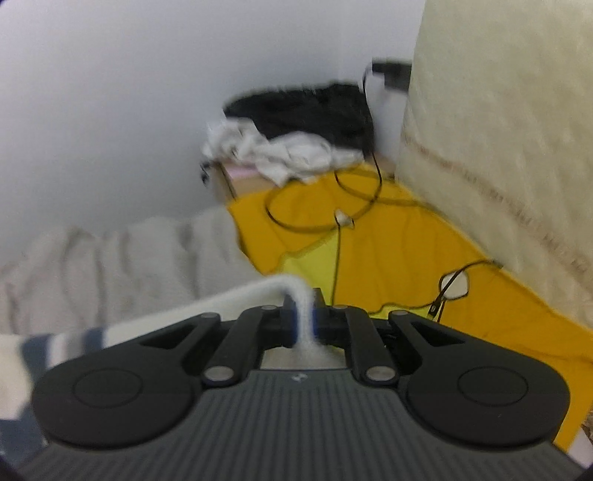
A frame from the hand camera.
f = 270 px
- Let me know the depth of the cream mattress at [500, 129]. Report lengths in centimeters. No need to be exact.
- approximately 29 centimeters
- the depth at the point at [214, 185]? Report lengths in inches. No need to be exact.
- approximately 33 inches
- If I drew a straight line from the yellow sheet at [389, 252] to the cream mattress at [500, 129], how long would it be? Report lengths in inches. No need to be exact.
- approximately 9 inches
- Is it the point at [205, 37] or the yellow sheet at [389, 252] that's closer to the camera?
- the yellow sheet at [389, 252]
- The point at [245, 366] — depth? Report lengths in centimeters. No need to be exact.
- approximately 6 centimeters
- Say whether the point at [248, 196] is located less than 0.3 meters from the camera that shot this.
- no
